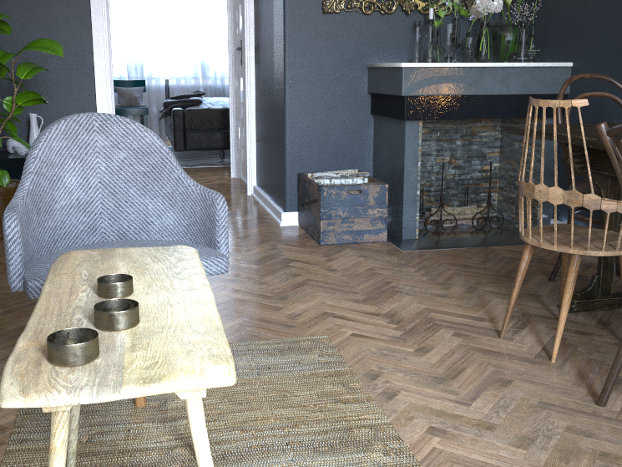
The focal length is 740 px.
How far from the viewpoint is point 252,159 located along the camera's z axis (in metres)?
5.54

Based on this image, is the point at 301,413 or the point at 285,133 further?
the point at 285,133

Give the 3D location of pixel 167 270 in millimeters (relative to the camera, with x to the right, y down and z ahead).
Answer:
(-293, 75, 1502)

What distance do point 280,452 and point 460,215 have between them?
2830mm

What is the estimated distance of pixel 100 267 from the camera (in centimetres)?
152

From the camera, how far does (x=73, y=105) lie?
17.1ft

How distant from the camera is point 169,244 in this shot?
2.28m

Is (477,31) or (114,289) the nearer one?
(114,289)

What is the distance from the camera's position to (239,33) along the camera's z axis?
619 cm

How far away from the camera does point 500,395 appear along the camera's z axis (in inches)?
86.8

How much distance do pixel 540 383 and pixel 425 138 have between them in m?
2.55

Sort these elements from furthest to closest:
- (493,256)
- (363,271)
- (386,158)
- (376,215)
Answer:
(386,158) → (376,215) → (493,256) → (363,271)

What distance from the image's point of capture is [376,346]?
8.48 feet

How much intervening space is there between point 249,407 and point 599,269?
161 cm

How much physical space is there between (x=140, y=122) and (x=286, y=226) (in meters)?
5.67

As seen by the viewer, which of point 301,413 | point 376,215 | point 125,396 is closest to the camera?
point 125,396

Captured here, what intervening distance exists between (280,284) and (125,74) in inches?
276

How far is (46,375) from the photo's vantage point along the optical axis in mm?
995

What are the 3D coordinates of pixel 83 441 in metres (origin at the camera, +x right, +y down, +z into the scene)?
(-0.59, 0.54, 1.91)

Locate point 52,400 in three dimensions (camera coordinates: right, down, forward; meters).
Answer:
(-0.33, 0.21, 0.94)

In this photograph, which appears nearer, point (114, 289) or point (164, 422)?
point (114, 289)

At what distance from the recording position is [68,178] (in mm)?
2272

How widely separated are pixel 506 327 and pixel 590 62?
196 cm
